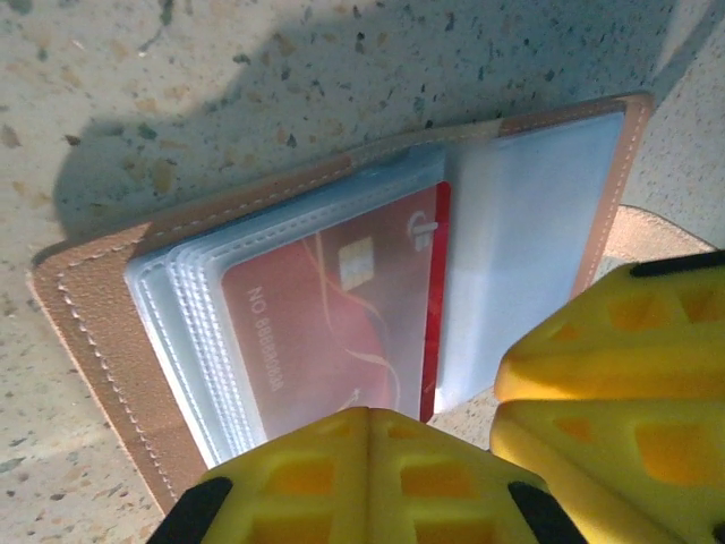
Looking through the camera, the red credit card at [329, 329] is about 9.5 cm away.
The estimated depth of pixel [404, 150] from the camera is 10.0 cm.
Taking depth into account, the red credit card at [329, 329] and pixel [44, 507] are 6.6 cm apart.
Going straight from pixel [330, 170] to pixel [459, 116] covers 4.1 cm.
A straight line from pixel [472, 126] to pixel [404, 150] would be 2.2 cm long.
